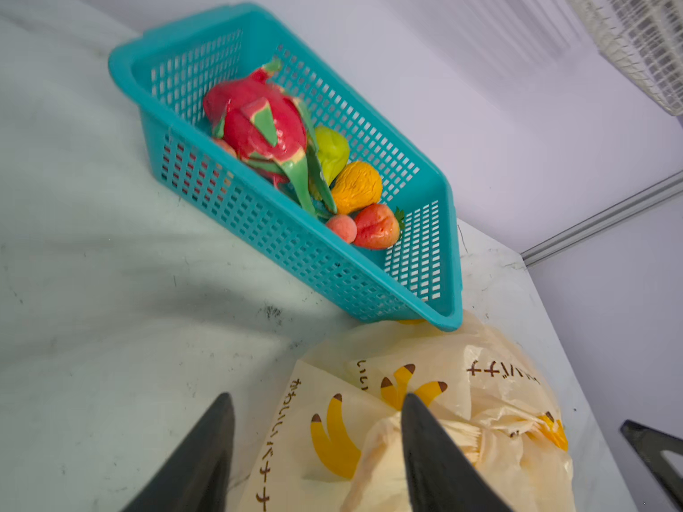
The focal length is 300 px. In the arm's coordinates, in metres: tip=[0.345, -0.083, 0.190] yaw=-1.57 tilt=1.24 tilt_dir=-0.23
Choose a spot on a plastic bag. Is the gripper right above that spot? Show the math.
Plastic bag: pixel (330, 459)
Where the gripper would land: (180, 469)
Error right in the picture ≈ 0.064 m
Error up in the picture ≈ 0.001 m
Picture right, in the arm's axes = (cos(yaw), sin(yaw)) = (cos(-1.57), sin(-1.57)) = (0.001, -1.000)
Picture up, in the arm's axes = (-sin(yaw), cos(yaw)) = (1.000, 0.001)
Move = error right × picture right + error up × picture up = 0.064 × (0.001, -1.000) + 0.001 × (1.000, 0.001) = (0.001, -0.064) m
New position = tip + move = (0.345, -0.083) + (0.001, -0.064) = (0.346, -0.147) m
Distance to move = √(0.001² + (-0.064)²) = 0.064 m
Lined up (within 0.02 m)? 0.064 ≥ 0.02, so no
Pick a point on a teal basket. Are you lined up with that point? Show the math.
Teal basket: pixel (151, 80)
Where the gripper would land: (180, 469)
Error right in the picture ≈ -0.110 m
Error up in the picture ≈ 0.227 m
Picture right, in the arm's axes = (cos(yaw), sin(yaw)) = (cos(-1.57), sin(-1.57)) = (0.001, -1.000)
Picture up, in the arm's axes = (-sin(yaw), cos(yaw)) = (1.000, 0.001)
Move = error right × picture right + error up × picture up = -0.110 × (0.001, -1.000) + 0.227 × (1.000, 0.001) = (0.227, 0.110) m
New position = tip + move = (0.345, -0.083) + (0.227, 0.110) = (0.572, 0.027) m
Distance to move = √(0.227² + 0.110²) = 0.252 m
Lined up (within 0.02 m)? 0.252 ≥ 0.02, so no
